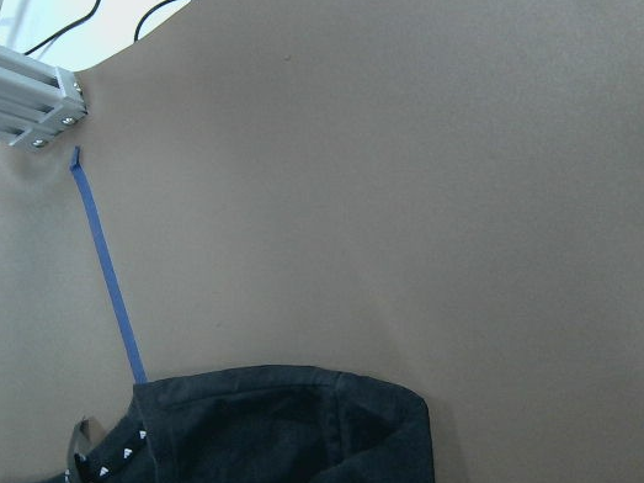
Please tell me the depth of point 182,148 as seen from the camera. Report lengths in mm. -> 391 mm
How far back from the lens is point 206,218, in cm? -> 37.8 cm
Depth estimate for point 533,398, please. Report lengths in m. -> 0.285 m
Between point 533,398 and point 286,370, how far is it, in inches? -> 5.5 in
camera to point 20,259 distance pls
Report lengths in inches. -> 17.8 in
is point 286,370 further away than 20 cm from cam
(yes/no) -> Yes
